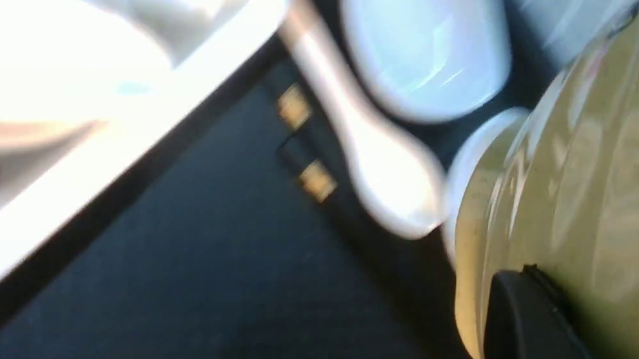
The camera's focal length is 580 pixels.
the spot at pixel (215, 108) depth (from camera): 33.2 cm.
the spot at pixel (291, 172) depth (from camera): 35.3 cm.
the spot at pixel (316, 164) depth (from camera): 36.3 cm.
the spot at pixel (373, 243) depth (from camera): 37.6 cm.
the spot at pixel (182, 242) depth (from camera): 30.9 cm.
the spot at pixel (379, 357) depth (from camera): 36.1 cm.
